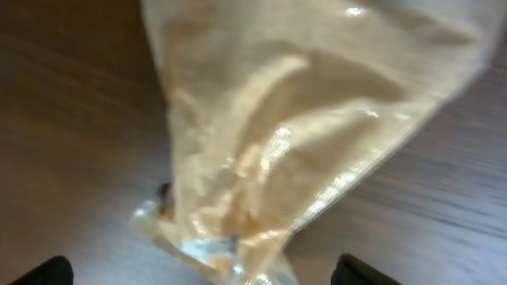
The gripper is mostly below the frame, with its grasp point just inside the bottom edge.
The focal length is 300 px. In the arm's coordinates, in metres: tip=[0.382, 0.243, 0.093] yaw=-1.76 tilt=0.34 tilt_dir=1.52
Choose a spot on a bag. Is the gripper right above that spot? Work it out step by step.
Bag: at (287, 138)
Going straight down, the gripper lands at: (267, 148)
Error right in the picture ~ 0.011 m
Error up in the picture ~ 0.007 m
Picture right, in the arm's axes = (cos(yaw), sin(yaw)) = (cos(-1.76), sin(-1.76)) = (-0.188, -0.982)
Picture up, in the arm's axes = (-sin(yaw), cos(yaw)) = (0.982, -0.188)
Move = error right * picture right + error up * picture up = 0.011 * (-0.188, -0.982) + 0.007 * (0.982, -0.188) = (0.005, -0.012) m
New position = tip + move = (0.382, 0.243) + (0.005, -0.012) = (0.387, 0.231) m
Distance to move = sqrt(0.005**2 + (-0.012)**2) = 0.013 m
Lined up (within 0.02 m)? 0.013 < 0.02, so yes
